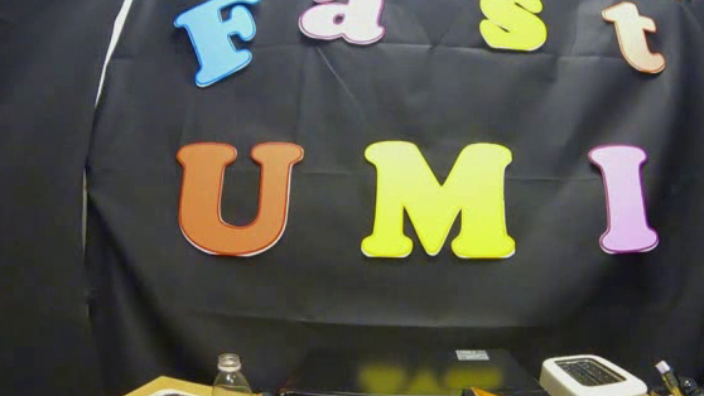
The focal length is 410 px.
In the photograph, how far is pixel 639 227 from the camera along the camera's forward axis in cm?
79.5

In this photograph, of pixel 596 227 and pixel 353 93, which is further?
pixel 353 93

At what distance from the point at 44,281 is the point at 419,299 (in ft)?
2.963

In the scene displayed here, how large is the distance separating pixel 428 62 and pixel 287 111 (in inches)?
15.28

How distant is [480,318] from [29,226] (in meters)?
1.074

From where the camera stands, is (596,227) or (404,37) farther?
(404,37)

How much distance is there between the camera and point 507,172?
892 mm

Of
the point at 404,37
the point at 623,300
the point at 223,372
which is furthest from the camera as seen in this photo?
the point at 404,37

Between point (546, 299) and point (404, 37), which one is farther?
point (404, 37)

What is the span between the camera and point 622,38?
0.893m

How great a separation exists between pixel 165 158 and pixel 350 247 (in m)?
0.558

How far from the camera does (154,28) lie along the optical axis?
1.052 metres

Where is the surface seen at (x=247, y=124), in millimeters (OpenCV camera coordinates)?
(-267, -217, 996)

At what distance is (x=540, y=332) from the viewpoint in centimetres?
78.6

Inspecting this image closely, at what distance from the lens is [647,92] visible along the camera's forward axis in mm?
858

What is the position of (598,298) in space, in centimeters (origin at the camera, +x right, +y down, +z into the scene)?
(57.3, 25.7, 78.4)

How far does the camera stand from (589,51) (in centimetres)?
90.5

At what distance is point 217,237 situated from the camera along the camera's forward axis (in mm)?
934

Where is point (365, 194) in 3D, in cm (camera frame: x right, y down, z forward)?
(3.0, -0.8, 92.2)

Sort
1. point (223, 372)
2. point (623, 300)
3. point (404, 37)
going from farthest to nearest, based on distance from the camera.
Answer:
1. point (404, 37)
2. point (623, 300)
3. point (223, 372)

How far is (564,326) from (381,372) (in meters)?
0.526

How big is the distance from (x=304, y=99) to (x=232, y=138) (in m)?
0.214

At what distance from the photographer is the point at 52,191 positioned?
0.797 meters
